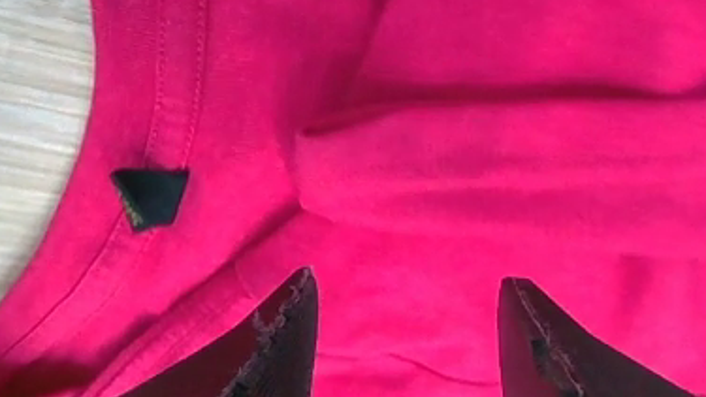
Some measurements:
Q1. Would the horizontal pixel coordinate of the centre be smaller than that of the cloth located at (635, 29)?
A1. Yes.

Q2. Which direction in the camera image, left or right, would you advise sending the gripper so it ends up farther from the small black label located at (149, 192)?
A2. Right.

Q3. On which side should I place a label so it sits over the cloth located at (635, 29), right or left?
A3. Right.

